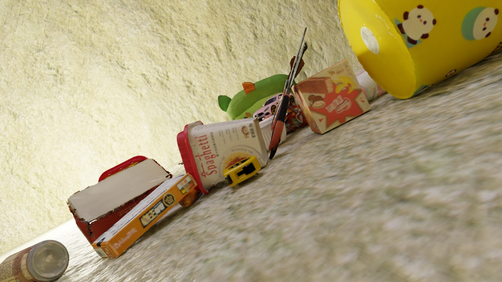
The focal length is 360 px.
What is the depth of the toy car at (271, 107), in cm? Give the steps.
Edge pixels: (253, 114), (293, 95)
True size parallel to the image plane ≈ 9.6 cm
Size in pixels = √((293 - 253)² + (114 - 95)²) = 44 px
Depth = focal length × true size / size in pixels = 360 × 9.6 / 44 = 78.5 cm
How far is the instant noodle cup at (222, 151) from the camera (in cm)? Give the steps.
Edge pixels: (183, 163), (263, 139)
True size parallel to the image plane ≈ 13.9 cm
Size in pixels = √((263 - 183)² + (163 - 139)²) = 84 px
Depth = focal length × true size / size in pixels = 360 × 13.9 / 84 = 59.6 cm
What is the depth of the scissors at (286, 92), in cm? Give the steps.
Edge pixels: (306, 29), (270, 153)
True size parallel to the image plane ≈ 21.8 cm
Size in pixels = √((306 - 270)² + (153 - 29)²) = 129 px
Depth = focal length × true size / size in pixels = 360 × 21.8 / 129 = 60.8 cm
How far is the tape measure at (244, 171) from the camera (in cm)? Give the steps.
Edge pixels: (225, 179), (258, 161)
True size parallel to the image plane ≈ 5.5 cm
Size in pixels = √((258 - 225)² + (179 - 161)²) = 38 px
Depth = focal length × true size / size in pixels = 360 × 5.5 / 38 = 52.1 cm
